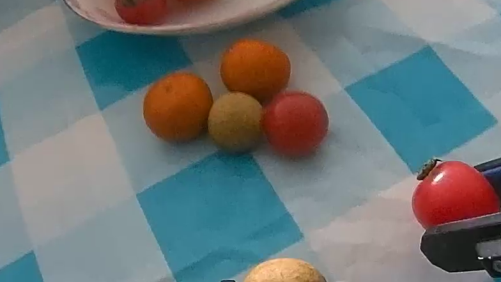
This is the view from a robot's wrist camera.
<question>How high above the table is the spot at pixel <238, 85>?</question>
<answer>1.7 centimeters.</answer>
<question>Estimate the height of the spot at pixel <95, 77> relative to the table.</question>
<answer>0.0 centimeters.</answer>
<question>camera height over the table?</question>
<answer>18.8 centimeters.</answer>
